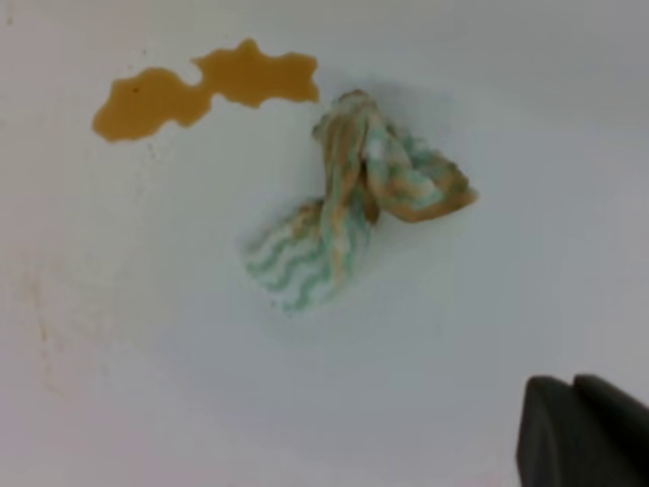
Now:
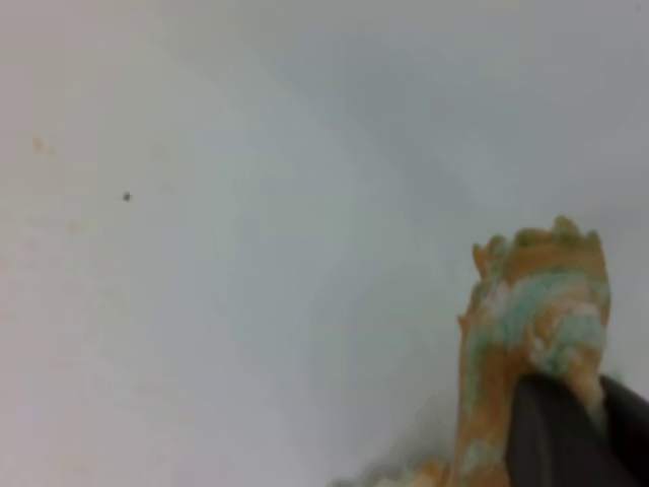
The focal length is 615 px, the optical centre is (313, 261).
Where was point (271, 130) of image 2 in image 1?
[249, 17]
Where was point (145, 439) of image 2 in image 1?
[207, 194]
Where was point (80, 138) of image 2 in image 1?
[138, 37]
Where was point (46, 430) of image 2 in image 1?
[149, 197]
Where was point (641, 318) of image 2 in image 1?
[475, 88]
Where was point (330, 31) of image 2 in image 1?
out of view
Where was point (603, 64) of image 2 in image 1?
out of view
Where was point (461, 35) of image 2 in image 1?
out of view
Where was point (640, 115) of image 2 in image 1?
out of view
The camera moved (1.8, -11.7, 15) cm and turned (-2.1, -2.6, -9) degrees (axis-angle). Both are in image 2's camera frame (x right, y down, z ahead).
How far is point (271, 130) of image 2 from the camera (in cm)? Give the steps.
In image 1: (249, 17)
Lens distortion: small
Without the rotation = (249, 17) rotated by (2.1, 2.6, 9) degrees = (317, -14)
Disparity in y = -14 - 130 = -144 px
Pixels from centre = -14 - 261 = -275 px
Depth = (focal length * move down - pixels from centre * move ahead) / disparity = (615 * (-11.7) - (-275) * 15) / (-144) = (-7195.5 - (-4125)) / (-144) = -3070.5 / (-144) = 21.3 cm
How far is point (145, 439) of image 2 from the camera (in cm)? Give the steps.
In image 1: (207, 194)
Lens distortion: small
Without the rotation = (207, 194) rotated by (2.1, 2.6, 9) degrees = (248, 158)
Disparity in y = 158 - 439 = -281 px
Pixels from centre = 158 - 261 = -103 px
Depth = (focal length * move down - pixels from centre * move ahead) / disparity = (615 * (-11.7) - (-103) * 15) / (-281) = (-7195.5 - (-1545)) / (-281) = -5650.5 / (-281) = 20.1 cm
